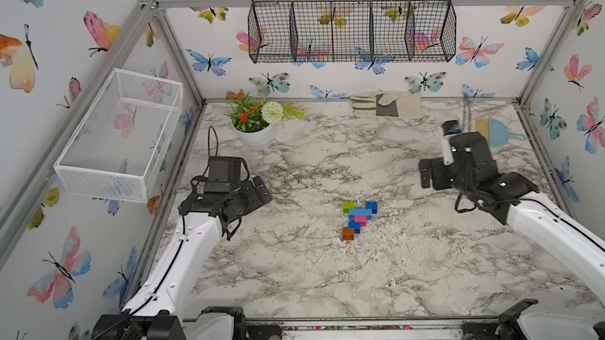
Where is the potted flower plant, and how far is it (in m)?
(253, 120), 0.979 m
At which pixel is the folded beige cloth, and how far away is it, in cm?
(393, 104), 122.2 cm
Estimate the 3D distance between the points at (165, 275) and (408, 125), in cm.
87.1
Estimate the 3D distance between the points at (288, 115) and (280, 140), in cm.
12.9
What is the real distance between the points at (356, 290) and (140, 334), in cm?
51.1
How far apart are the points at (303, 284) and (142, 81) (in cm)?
61.0
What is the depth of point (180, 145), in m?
1.169
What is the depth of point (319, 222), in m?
0.941
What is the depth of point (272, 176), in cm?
103.1
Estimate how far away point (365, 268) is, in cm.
86.4
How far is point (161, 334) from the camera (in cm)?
39.1
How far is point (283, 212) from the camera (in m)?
0.963
